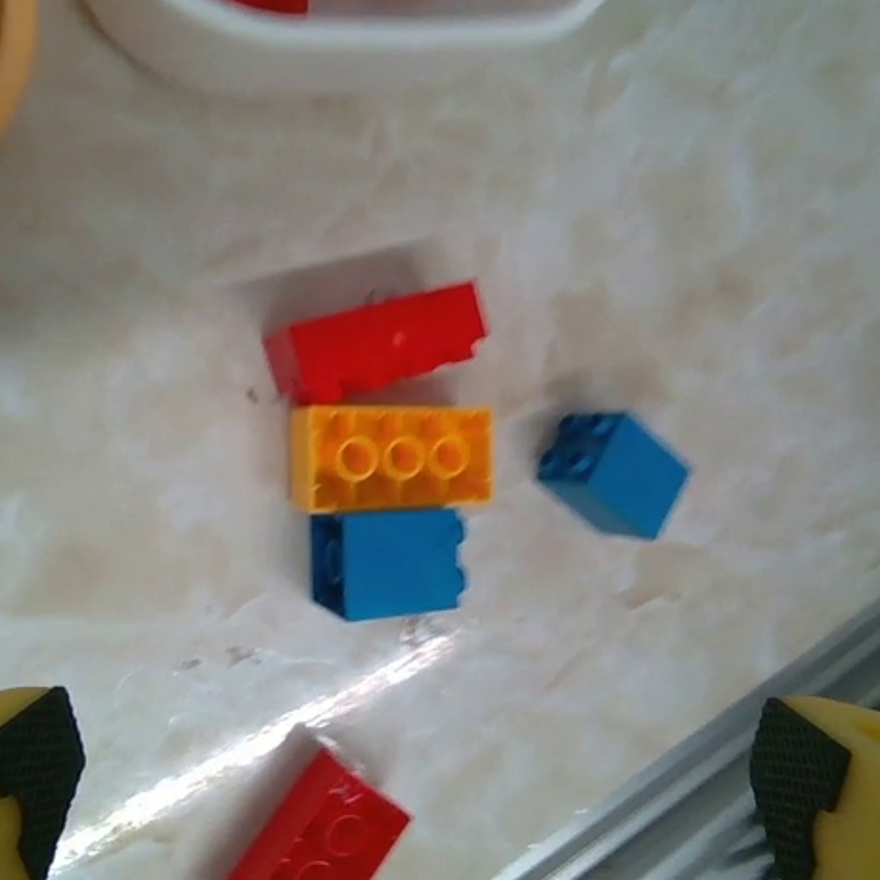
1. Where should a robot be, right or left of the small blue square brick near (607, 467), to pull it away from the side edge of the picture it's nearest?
left
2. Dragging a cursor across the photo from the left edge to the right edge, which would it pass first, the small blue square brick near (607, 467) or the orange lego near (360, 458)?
the orange lego
